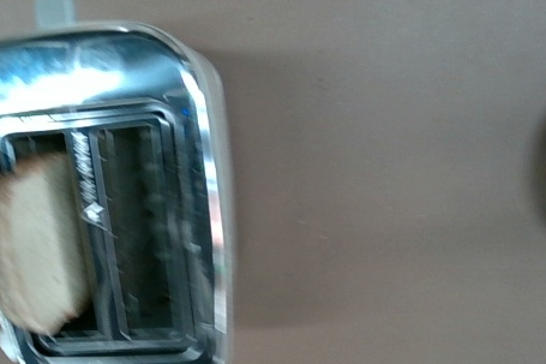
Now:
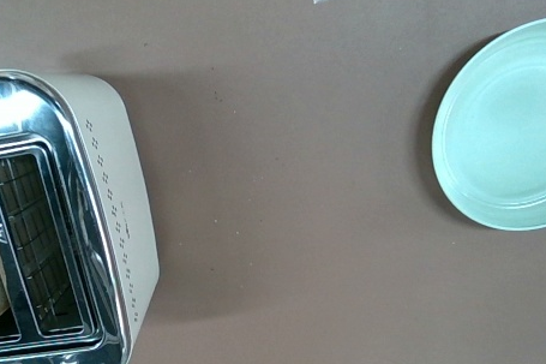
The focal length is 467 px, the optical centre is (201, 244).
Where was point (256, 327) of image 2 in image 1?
[327, 341]
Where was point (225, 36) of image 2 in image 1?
[340, 17]
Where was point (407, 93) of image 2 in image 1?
[537, 97]
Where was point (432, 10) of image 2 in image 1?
out of view
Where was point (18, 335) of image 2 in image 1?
[97, 335]
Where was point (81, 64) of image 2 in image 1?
[173, 34]
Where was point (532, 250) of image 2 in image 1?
out of view
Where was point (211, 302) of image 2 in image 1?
[283, 310]
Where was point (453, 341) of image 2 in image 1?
out of view
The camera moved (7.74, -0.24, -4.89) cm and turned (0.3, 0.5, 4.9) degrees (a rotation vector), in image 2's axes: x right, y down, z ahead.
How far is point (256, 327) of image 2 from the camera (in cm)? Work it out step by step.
Match in image 1: (327, 341)
Lens distortion: small
Corrected for the turn = (327, 341) rotated by (-0.3, -0.5, -4.9) degrees = (331, 332)
Parallax in x = 331 - 256 = 75 px
Pixels from centre = 331 - 201 = 130 px
Depth = (focal length * move right - pixels from centre * move ahead) / parallax = (467 * 7.74 - 130 * (-4.89)) / 75 = (3614.58 - (-635.7)) / 75 = 4250.28 / 75 = 56.7 cm
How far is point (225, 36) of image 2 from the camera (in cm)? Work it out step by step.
Match in image 1: (340, 17)
Lens distortion: small
Corrected for the turn = (340, 17) rotated by (-0.3, -0.5, -4.9) degrees = (316, 10)
Parallax in x = 316 - 225 = 91 px
Pixels from centre = 316 - 201 = 115 px
Depth = (focal length * move right - pixels from centre * move ahead) / parallax = (467 * 7.74 - 115 * (-4.89)) / 91 = (3614.58 - (-562.35)) / 91 = 4176.93 / 91 = 45.9 cm
